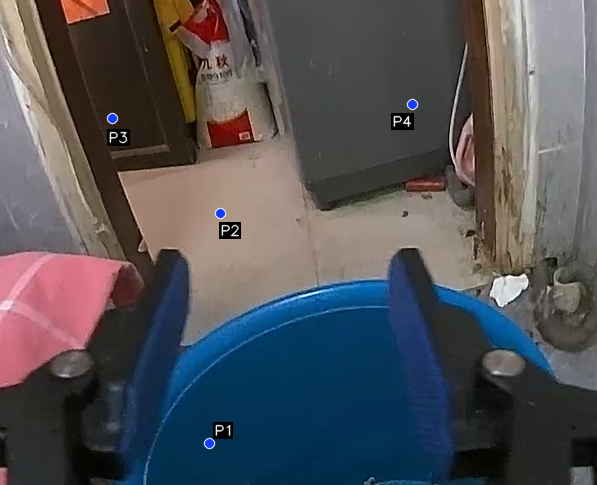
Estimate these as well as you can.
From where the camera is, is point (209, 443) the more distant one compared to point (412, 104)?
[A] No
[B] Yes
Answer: A
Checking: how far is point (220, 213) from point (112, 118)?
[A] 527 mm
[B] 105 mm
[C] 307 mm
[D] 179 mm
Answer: A
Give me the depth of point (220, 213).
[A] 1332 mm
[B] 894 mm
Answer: A
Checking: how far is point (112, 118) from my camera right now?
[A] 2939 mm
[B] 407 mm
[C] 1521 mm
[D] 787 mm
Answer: C
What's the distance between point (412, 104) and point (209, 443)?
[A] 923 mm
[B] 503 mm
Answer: A
